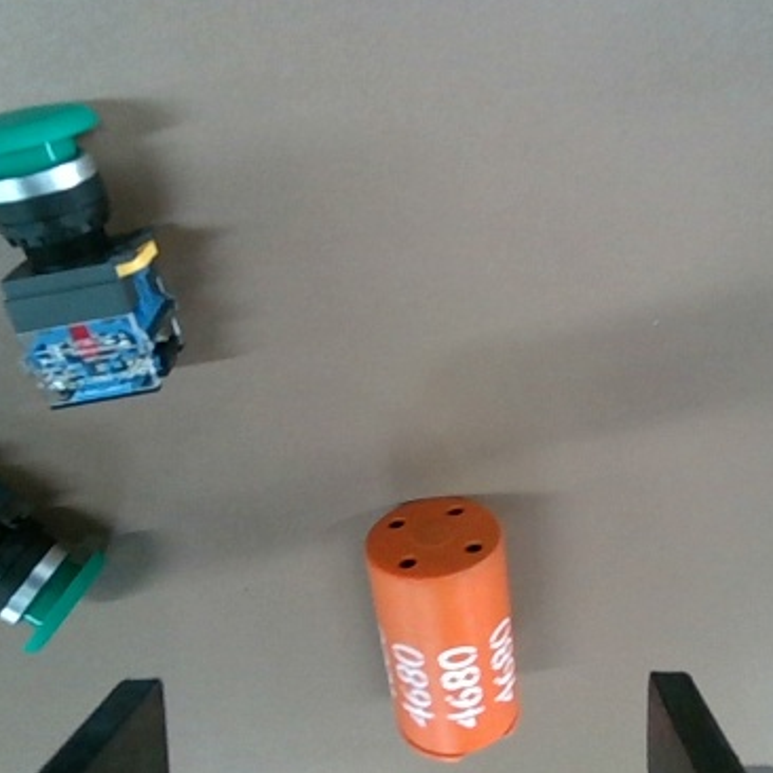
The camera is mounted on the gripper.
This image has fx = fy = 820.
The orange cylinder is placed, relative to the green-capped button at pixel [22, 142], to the right in this shot.
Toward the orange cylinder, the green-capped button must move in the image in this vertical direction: down.
